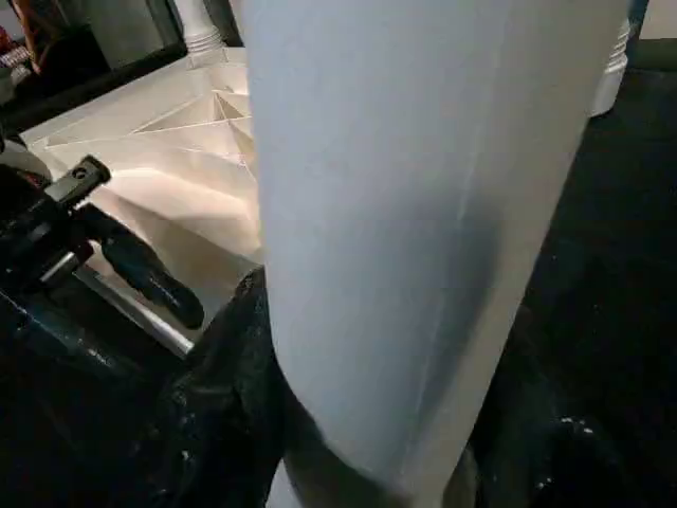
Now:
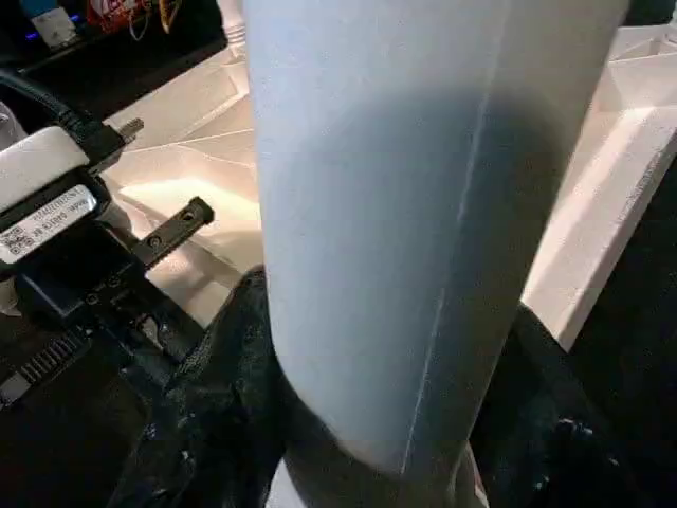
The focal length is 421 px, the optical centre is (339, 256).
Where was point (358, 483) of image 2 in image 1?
on the gripper
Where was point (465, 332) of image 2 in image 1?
on the gripper
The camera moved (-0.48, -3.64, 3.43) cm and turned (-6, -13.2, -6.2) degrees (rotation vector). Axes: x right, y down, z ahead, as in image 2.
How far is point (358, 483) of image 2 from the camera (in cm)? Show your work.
Match in image 1: it moves with the camera, so can't triangulate
Depth ≈ 7.3 cm
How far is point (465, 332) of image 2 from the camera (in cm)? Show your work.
Match in image 1: it moves with the camera, so can't triangulate
Depth ≈ 5.7 cm
